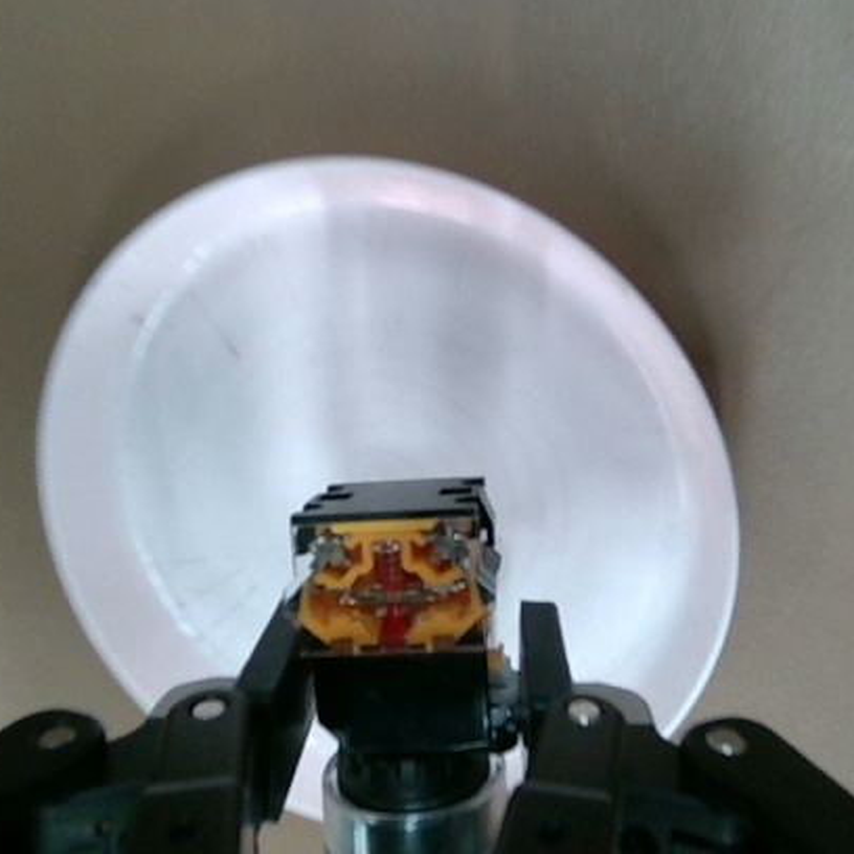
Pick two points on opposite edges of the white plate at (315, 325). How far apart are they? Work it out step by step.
Physical size ≈ 17.9 cm
Edges: (41, 424), (725, 454)
Size in pixels = √((725 - 41)² + (454 - 424)²) = 685 px
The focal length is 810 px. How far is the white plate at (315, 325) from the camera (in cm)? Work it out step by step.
Depth = focal length · physical size / size in pixels = 810 · 17.9 / 685 = 21.2 cm
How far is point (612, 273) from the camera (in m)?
0.181
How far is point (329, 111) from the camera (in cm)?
20.2
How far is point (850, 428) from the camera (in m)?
0.193
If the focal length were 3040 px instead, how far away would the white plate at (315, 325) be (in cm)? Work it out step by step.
Depth = focal length · physical size / size in pixels = 3040 · 17.9 / 685 = 79.4 cm
